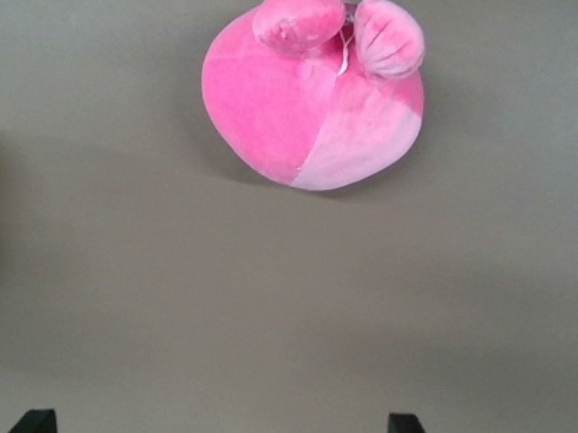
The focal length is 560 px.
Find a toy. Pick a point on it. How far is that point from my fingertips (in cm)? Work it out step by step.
Where the fingertips would meet: pixel (228, 427), depth ≈ 16.4 cm
Toy: pixel (312, 87), depth ≈ 39.6 cm
Forward = object depth - fingertip depth = 39.6 - 16.4 = 23.2 cm
Right of the fingertips ≈ 4.4 cm
Down from the fingertips ≈ -15.6 cm
Straight-line distance = sqrt(forward^2 + right^2 + down^2) = sqrt(23.2^2 + 4.4^2 + (-15.6)^2) = 28.3 cm
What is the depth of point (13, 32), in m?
0.540
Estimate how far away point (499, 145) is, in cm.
53.7
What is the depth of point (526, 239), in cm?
55.3
